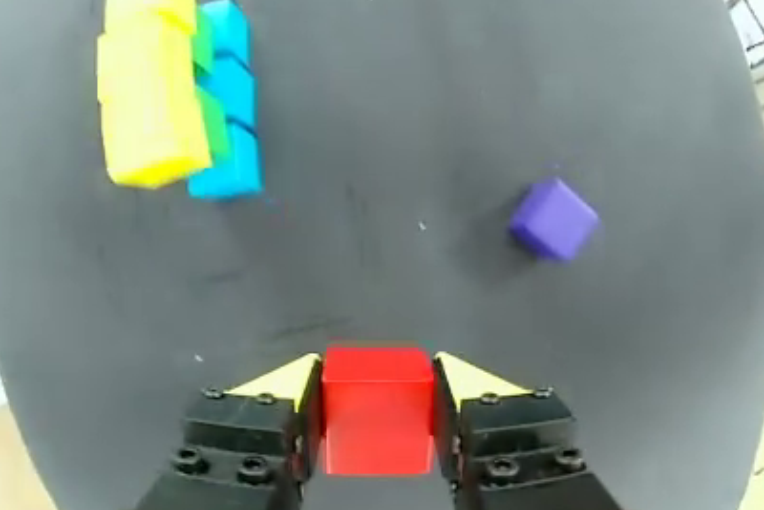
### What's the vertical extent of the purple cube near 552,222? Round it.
Its top is 3cm up.

